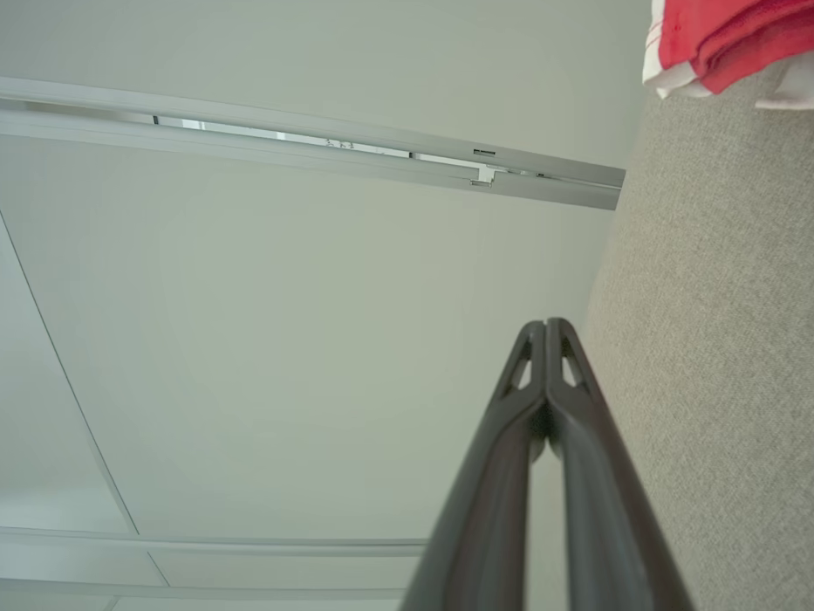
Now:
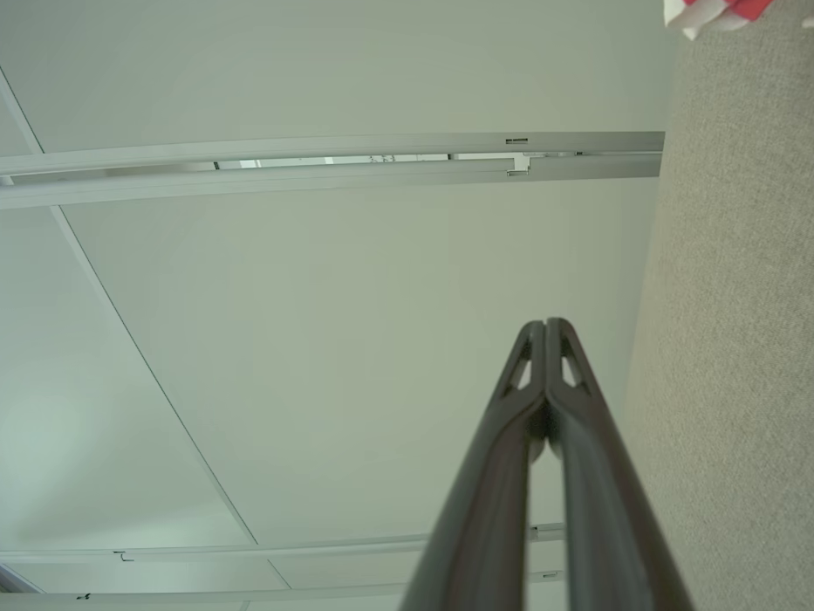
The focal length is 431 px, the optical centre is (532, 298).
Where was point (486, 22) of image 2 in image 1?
[471, 34]
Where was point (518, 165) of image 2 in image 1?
[482, 176]
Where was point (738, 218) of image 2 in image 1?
[680, 260]
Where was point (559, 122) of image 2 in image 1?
[527, 143]
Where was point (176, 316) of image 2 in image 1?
[86, 274]
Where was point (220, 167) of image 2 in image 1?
[159, 122]
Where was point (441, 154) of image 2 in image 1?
[403, 151]
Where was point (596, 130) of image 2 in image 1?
[560, 157]
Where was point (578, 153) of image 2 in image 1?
[539, 174]
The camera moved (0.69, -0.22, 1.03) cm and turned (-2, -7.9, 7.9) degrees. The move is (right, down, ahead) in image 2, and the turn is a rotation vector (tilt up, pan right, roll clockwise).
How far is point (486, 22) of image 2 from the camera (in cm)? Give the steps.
In image 1: (471, 34)
Lens distortion: small
Corrected for the turn = (471, 34) rotated by (2, 7.9, -7.9) degrees = (493, 24)
Disparity in x = 493 - 486 = 7 px, too small to triangulate
Depth by eye ≈ 59.8 cm
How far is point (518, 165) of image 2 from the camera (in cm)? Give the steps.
In image 1: (482, 176)
Lens distortion: small
Corrected for the turn = (482, 176) rotated by (2, 7.9, -7.9) degrees = (524, 165)
Disparity in x = 524 - 518 = 6 px, too small to triangulate
Depth by eye ≈ 69.5 cm
